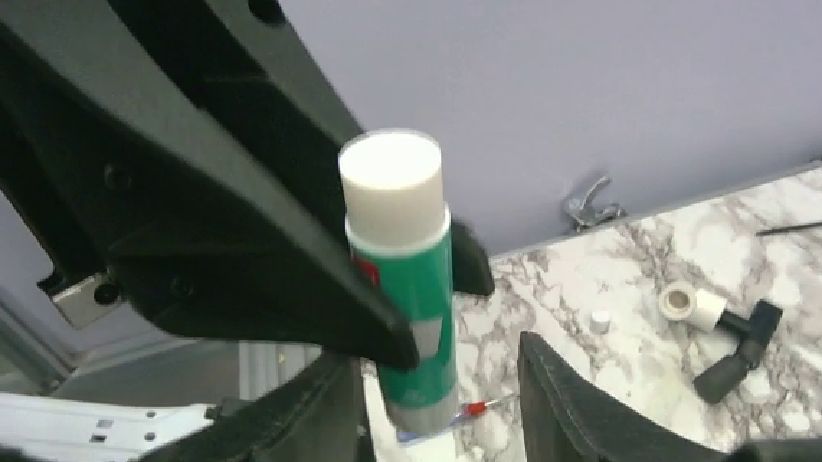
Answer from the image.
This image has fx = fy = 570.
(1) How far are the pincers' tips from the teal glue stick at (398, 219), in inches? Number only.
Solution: 2.4
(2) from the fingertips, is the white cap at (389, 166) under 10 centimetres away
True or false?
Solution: true
